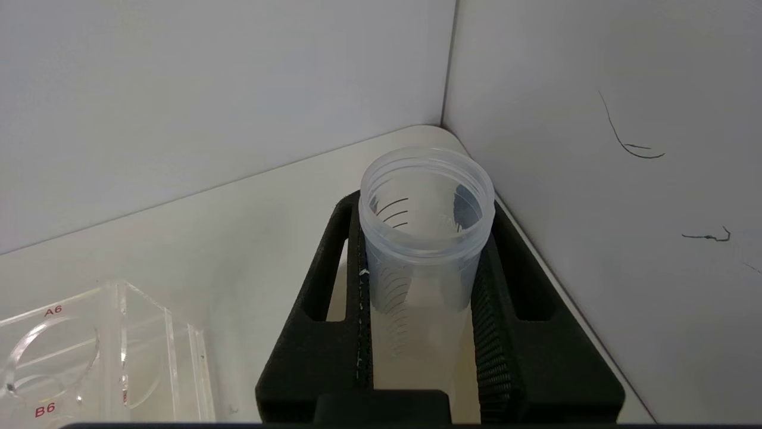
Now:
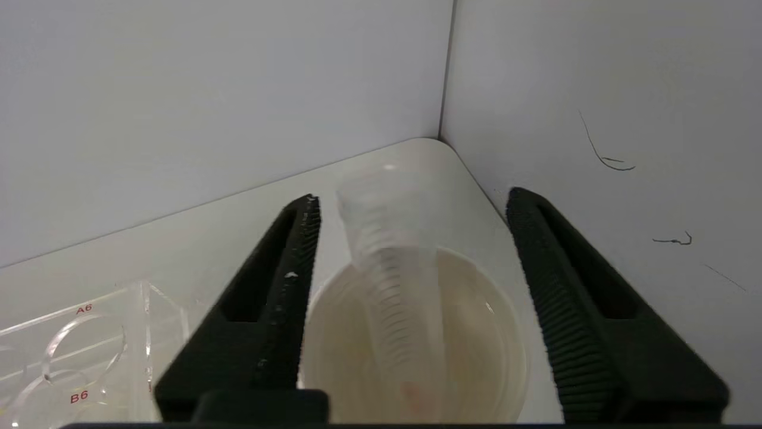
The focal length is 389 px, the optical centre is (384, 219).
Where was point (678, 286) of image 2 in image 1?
[710, 287]
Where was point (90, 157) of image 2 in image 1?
[60, 143]
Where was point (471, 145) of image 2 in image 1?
[475, 133]
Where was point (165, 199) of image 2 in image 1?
[146, 190]
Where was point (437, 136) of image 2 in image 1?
[439, 122]
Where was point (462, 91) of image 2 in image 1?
[466, 75]
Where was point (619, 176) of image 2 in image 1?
[644, 165]
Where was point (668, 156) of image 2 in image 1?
[707, 141]
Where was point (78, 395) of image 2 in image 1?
[44, 408]
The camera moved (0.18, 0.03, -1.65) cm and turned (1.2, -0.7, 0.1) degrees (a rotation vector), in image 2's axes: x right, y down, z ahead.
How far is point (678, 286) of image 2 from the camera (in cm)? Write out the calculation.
Same point in image 1: (710, 287)
Lens distortion: small
Without the rotation = (710, 287) rotated by (-1.2, 0.7, -0.1) degrees = (720, 296)
Shift in x = 720 - 678 = 42 px
Pixels from centre = 720 - 384 = 336 px
Depth = (focal length × move right - pixels from centre × move ahead) / shift = (389 × 0.18 - 336 × (-1.65)) / 42 = (70.02 - (-554.4)) / 42 = 624.42 / 42 = 14.9 cm
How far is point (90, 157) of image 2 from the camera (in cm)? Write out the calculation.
Same point in image 1: (60, 143)
Lens distortion: small
Without the rotation = (60, 143) rotated by (-1.2, 0.7, -0.1) degrees = (69, 153)
Shift in x = 69 - 90 = -21 px
Pixels from centre = 69 - 384 = -315 px
Depth = (focal length × move right - pixels from centre × move ahead) / shift = (389 × 0.18 - (-315) × (-1.65)) / (-21) = (70.02 - 519.75) / (-21) = -449.73 / (-21) = 21.4 cm
